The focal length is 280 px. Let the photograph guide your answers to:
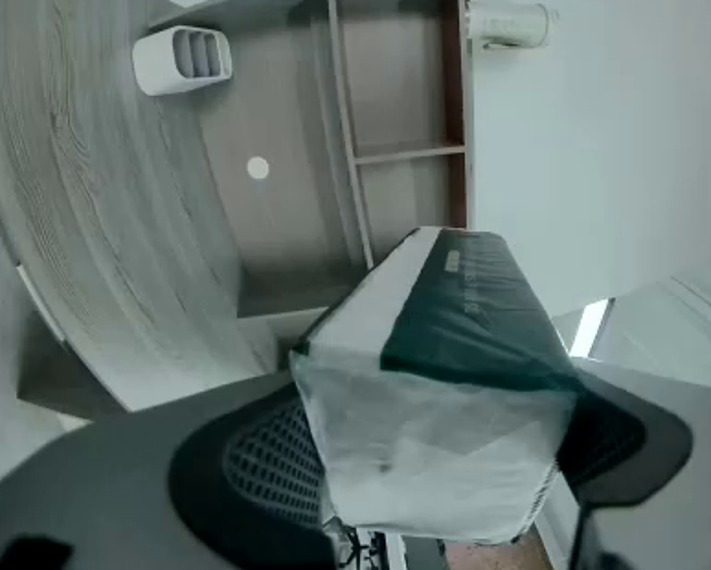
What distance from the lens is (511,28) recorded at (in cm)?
30.1

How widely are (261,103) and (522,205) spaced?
660mm

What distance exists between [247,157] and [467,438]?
64.8 cm

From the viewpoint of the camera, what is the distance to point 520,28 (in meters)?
0.30

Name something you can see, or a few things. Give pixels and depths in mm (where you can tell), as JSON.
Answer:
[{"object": "pack", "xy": [456, 320]}, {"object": "shelf", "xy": [392, 100], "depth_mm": 487}]

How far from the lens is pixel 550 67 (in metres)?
0.40

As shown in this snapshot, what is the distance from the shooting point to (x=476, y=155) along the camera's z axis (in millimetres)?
539

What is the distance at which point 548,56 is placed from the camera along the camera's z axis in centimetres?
38.6

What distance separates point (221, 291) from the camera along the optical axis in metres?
0.58

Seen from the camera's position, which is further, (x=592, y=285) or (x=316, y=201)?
(x=592, y=285)

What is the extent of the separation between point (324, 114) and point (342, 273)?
37.7 cm

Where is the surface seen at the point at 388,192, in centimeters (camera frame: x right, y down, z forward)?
(7.0, -20.9, 60.3)

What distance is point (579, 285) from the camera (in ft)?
2.46

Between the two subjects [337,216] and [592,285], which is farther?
[592,285]

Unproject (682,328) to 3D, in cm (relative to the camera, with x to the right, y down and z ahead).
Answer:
(127.2, 25.6, 64.5)

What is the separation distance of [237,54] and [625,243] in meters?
1.24

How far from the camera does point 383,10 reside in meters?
0.38
